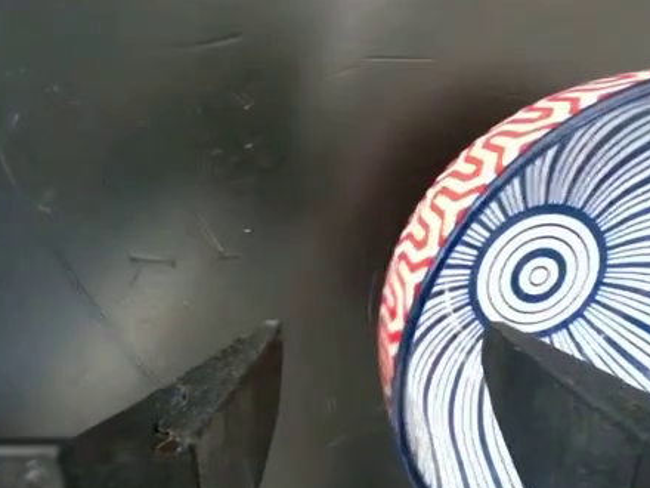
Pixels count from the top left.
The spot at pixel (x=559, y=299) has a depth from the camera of 138 millimetres.
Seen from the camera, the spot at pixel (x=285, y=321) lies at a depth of 154 millimetres.
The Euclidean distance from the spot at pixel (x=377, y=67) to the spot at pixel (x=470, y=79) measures 27 millimetres.
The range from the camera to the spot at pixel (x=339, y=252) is 148 millimetres.
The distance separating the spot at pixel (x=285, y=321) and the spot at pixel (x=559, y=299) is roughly 84 millimetres.
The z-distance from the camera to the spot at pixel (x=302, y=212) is 142 millimetres.
